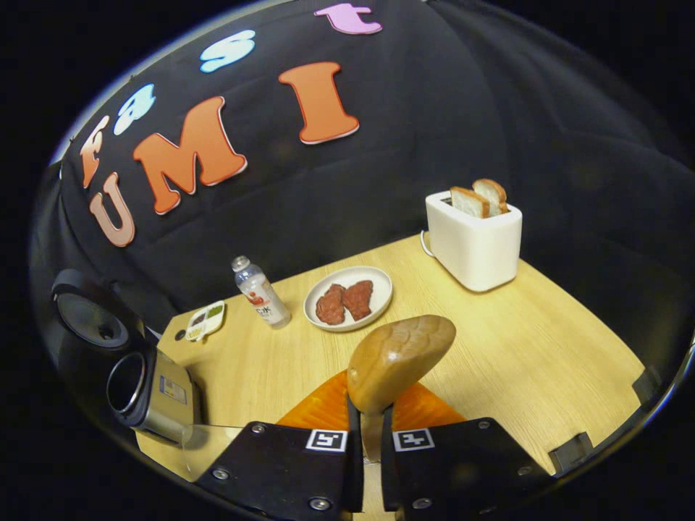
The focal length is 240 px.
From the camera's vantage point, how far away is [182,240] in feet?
2.009

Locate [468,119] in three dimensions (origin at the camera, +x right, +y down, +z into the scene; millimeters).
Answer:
(347, -484, 499)

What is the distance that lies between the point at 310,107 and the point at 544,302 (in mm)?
721

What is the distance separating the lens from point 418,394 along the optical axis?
0.325ft

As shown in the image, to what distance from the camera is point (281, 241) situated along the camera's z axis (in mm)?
665

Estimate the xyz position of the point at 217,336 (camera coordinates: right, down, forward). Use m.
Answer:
(-0.365, 0.232, 0.538)

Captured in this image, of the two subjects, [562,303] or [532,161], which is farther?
[532,161]

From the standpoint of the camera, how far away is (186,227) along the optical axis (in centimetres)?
59.3

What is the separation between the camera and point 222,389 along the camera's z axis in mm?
364

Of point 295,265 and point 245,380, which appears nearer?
point 245,380

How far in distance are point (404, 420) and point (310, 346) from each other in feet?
1.220

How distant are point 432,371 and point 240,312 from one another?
54.1cm

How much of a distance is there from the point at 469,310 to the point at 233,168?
676mm

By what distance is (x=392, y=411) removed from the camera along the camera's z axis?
8.6 centimetres

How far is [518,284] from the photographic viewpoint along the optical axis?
1.196ft

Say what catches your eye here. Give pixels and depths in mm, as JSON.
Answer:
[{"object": "table", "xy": [539, 347], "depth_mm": 237}, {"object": "wooden spoon", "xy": [398, 358], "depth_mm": 75}]

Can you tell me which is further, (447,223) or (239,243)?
(239,243)

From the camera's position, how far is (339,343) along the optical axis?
408 millimetres
